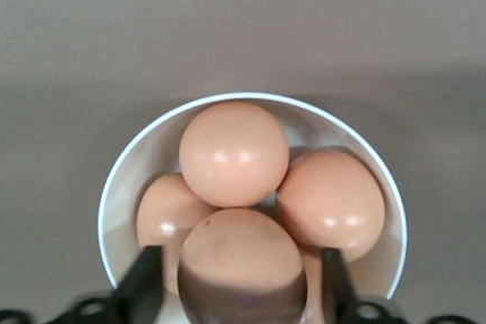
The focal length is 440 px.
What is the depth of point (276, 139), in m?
0.161
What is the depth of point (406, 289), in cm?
22.3
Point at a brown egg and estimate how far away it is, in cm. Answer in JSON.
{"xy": [243, 286], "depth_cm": 13.6}
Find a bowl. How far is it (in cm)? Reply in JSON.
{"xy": [310, 127], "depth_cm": 18.0}
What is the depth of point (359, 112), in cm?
20.2
